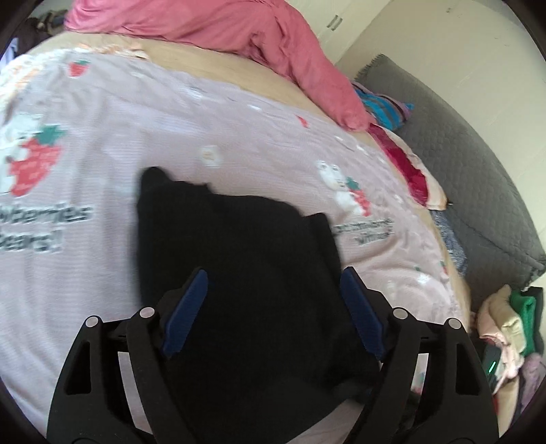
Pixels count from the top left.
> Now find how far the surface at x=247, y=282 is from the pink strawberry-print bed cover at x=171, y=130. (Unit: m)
0.239 m.
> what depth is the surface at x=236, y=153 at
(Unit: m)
0.306 m.
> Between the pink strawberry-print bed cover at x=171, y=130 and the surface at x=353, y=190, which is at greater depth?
The surface at x=353, y=190.
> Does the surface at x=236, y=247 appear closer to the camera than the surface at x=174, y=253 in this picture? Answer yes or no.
No.
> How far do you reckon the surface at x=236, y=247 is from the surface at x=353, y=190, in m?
0.354 m.
